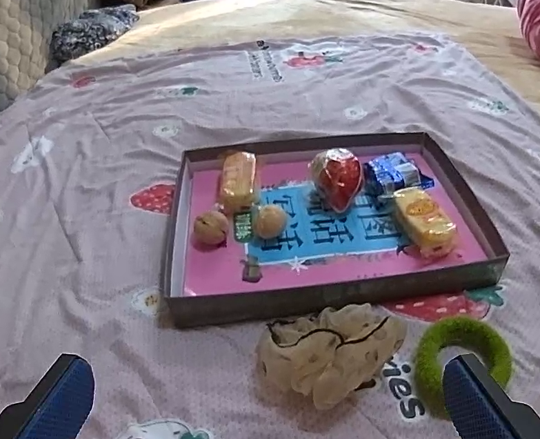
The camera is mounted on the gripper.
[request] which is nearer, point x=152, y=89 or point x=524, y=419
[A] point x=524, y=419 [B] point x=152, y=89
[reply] [A]
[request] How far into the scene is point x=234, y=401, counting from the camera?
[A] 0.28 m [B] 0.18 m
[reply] [A]
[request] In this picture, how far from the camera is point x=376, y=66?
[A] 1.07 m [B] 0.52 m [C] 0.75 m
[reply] [C]
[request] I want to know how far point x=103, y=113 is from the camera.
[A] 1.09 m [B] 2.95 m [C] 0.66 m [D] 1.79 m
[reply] [C]
